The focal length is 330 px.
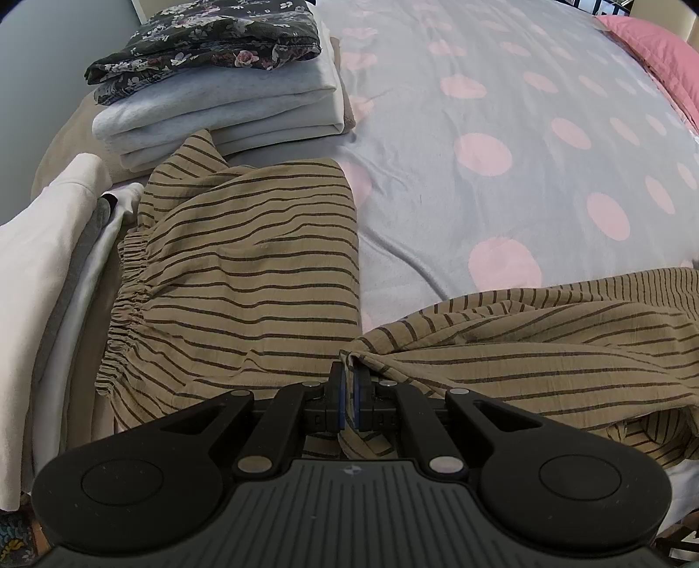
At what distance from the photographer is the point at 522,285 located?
0.25 m

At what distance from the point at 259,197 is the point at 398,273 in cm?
12.0

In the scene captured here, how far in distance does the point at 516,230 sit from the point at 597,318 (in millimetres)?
117

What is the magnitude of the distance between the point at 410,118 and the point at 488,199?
0.14 metres

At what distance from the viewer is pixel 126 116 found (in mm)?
206

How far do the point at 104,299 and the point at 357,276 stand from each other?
0.21m

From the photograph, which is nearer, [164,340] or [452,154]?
[164,340]

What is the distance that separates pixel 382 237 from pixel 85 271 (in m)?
0.25

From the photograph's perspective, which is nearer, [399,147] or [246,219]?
[246,219]

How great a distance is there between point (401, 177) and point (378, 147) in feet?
0.15

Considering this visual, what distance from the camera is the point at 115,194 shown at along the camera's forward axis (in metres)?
0.24

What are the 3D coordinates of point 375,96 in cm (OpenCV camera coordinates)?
(2.7, -24.5, 35.2)

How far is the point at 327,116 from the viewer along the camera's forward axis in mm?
272

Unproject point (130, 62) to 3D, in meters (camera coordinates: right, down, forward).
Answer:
(-0.185, -0.192, 0.170)

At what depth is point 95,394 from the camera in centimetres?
19.1

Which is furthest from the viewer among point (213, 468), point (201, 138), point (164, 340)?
point (201, 138)

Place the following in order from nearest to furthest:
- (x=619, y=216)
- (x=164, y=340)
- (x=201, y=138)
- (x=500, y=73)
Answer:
(x=164, y=340) < (x=201, y=138) < (x=619, y=216) < (x=500, y=73)

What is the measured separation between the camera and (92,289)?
197mm

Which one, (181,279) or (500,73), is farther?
(500,73)

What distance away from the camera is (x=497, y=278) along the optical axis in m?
0.25

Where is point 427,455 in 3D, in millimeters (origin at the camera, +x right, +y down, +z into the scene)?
(16, 34, 63)

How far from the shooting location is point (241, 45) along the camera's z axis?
0.596ft

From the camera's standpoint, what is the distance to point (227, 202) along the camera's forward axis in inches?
8.58
